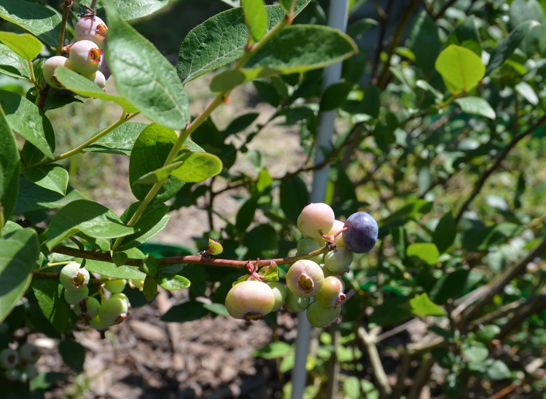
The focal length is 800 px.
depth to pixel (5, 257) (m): 0.23
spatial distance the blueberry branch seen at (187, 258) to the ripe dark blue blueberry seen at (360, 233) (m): 0.06
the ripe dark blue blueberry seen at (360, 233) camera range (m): 0.27
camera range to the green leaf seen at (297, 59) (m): 0.23
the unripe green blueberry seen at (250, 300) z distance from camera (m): 0.26
